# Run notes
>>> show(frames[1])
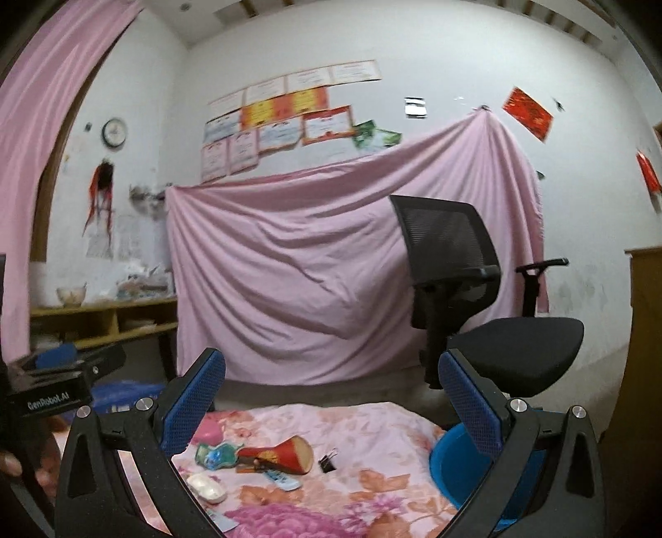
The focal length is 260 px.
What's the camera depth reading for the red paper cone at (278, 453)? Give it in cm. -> 23.9 centimeters
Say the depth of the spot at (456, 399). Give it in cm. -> 8.7 centimeters
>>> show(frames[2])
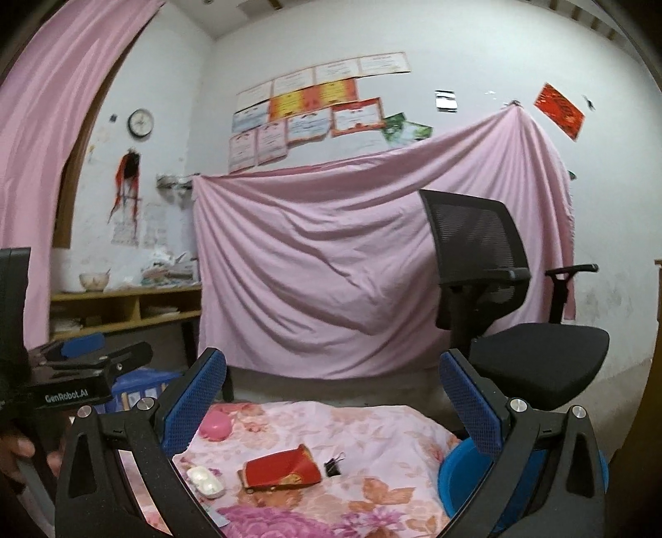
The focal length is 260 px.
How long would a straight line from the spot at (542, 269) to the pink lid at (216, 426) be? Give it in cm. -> 127.8 centimeters
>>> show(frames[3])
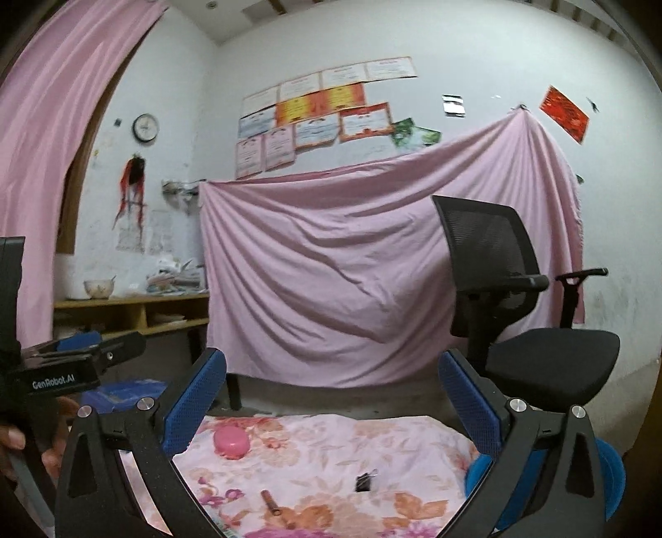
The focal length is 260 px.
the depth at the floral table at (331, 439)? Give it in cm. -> 32.5 centimeters
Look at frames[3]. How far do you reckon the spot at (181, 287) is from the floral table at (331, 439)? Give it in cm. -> 112.7 centimeters
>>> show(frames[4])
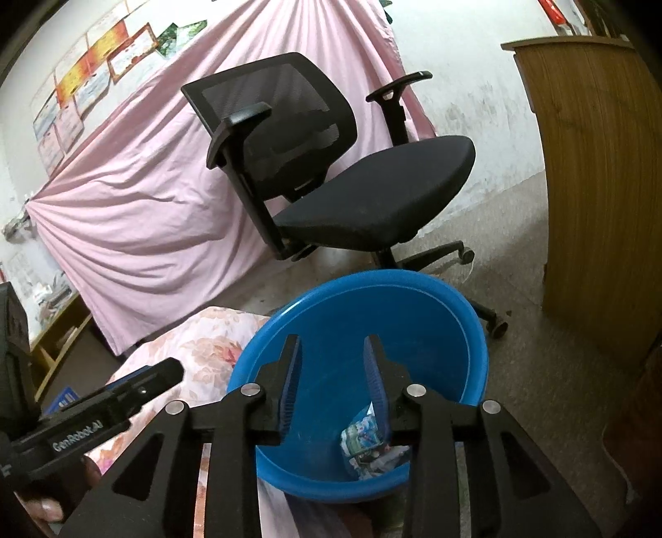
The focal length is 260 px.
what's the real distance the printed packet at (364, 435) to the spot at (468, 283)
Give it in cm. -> 66.7 centimeters
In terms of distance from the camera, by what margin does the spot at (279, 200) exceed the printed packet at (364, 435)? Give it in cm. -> 57.9 centimeters
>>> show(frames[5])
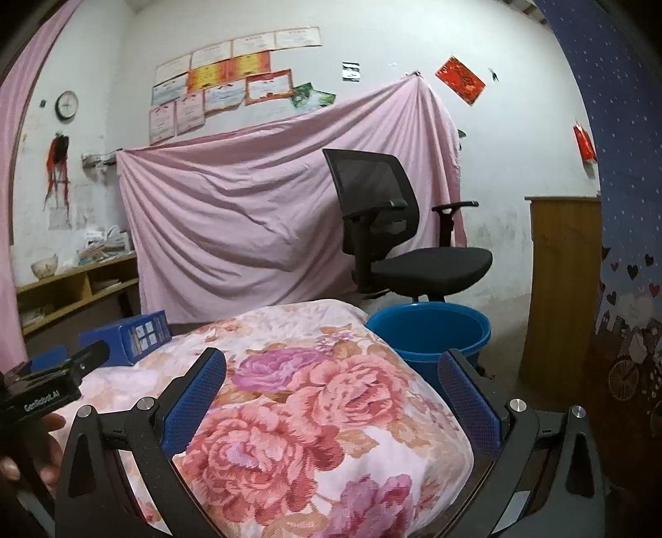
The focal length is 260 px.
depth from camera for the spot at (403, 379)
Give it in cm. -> 27.1 centimeters
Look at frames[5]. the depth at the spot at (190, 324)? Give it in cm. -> 133.2 centimeters
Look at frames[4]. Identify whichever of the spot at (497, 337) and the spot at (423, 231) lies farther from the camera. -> the spot at (423, 231)
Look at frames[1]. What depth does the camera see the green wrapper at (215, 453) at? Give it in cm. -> 25.4 centimeters
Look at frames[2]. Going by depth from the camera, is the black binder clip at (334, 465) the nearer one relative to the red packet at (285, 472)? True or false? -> false
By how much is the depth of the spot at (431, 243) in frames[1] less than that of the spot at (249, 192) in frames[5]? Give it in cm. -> 44.8 centimeters
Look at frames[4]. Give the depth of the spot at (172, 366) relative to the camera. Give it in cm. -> 13.7 centimeters
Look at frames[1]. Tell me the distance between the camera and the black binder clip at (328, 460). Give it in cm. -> 26.0 centimeters
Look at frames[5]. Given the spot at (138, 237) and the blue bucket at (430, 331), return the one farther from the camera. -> the spot at (138, 237)
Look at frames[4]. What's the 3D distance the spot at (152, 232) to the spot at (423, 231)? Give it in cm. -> 124.3 centimeters
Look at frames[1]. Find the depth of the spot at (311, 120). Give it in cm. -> 119.7 centimeters
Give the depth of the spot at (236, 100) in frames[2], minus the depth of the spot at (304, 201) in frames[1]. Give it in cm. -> 22.6 centimeters
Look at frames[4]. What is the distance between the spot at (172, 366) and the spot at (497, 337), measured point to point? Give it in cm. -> 76.2 centimeters
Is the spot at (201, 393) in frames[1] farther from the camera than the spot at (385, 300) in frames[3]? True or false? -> false
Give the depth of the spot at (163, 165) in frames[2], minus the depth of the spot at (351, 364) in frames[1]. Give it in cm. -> 21.3 centimeters
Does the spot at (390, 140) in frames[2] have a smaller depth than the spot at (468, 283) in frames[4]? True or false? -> false
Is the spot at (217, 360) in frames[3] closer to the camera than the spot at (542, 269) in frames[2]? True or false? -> true
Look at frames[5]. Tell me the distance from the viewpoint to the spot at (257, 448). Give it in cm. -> 16.9 centimeters
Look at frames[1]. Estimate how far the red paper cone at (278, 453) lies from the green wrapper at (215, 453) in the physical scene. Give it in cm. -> 10.0 centimeters
